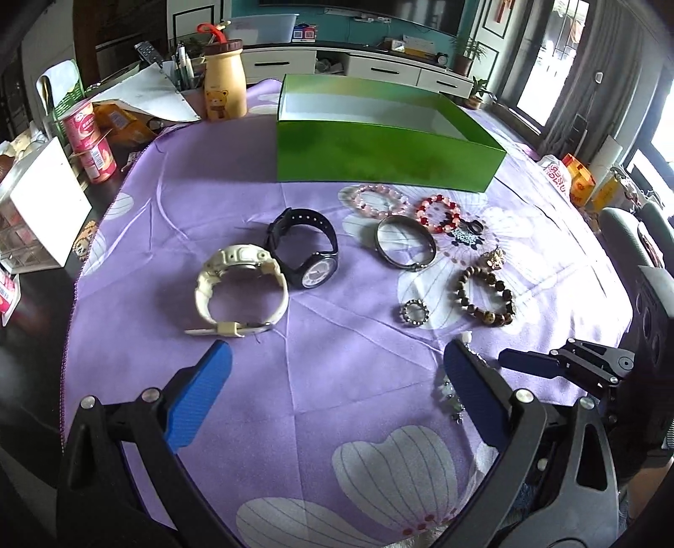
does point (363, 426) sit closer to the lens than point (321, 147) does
Yes
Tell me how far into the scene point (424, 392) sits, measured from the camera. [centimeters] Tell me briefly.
16.0 centimeters.
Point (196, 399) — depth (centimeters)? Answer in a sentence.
I'd estimate 7.4 centimeters.
